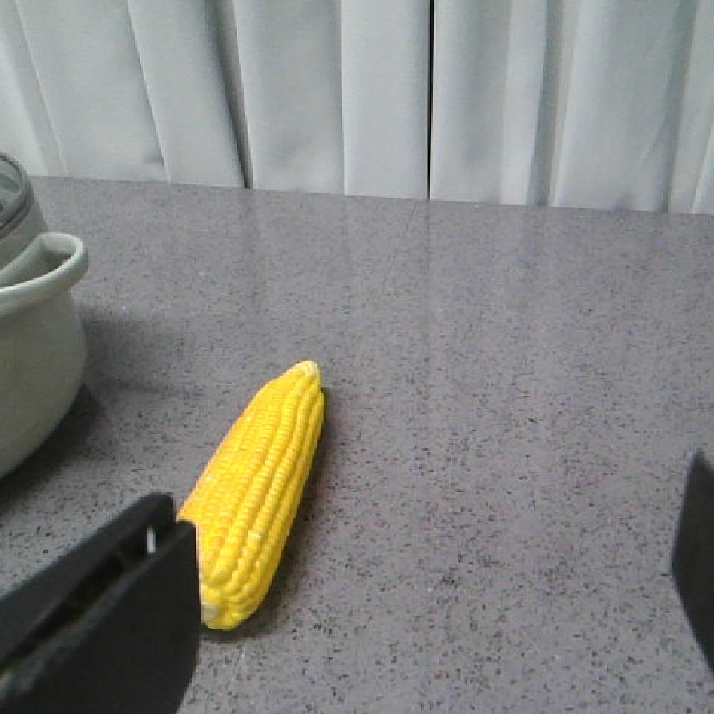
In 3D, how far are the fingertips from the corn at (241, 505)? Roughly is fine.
23 centimeters

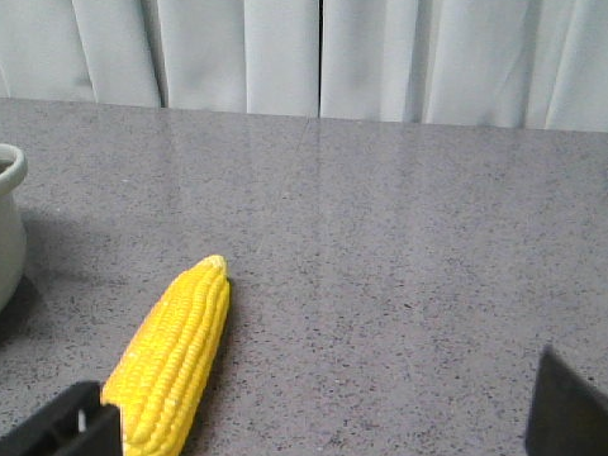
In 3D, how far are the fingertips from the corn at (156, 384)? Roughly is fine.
23 centimeters

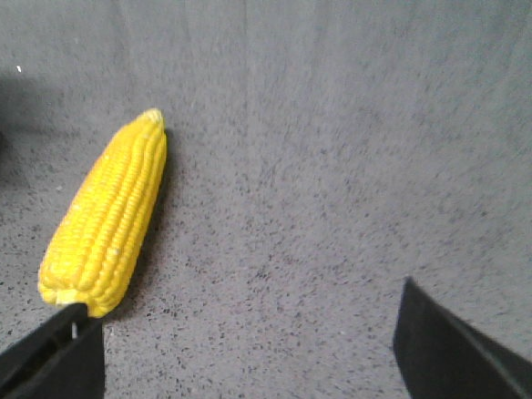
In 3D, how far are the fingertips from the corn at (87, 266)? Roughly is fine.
16 centimeters

